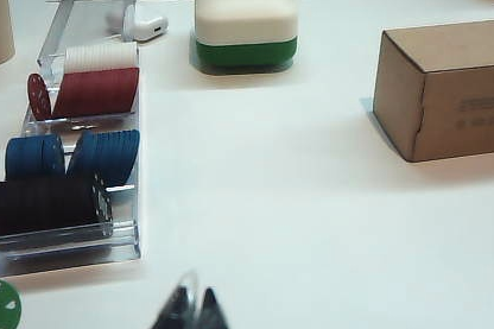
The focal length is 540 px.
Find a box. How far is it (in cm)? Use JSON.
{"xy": [479, 87], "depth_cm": 33.4}
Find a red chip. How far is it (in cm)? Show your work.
Pixel: (36, 86)
Edges: (34, 73), (42, 119)
Size in pixels = √((42 - 34)² + (119 - 73)²) = 47 px
True size ≈ 3.3 cm
Distance = focal length · true size / size in pixels = 540 · 3.3 / 47 = 37.9 cm
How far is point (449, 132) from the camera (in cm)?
34.7
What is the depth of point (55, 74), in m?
0.43
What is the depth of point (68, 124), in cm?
37.8
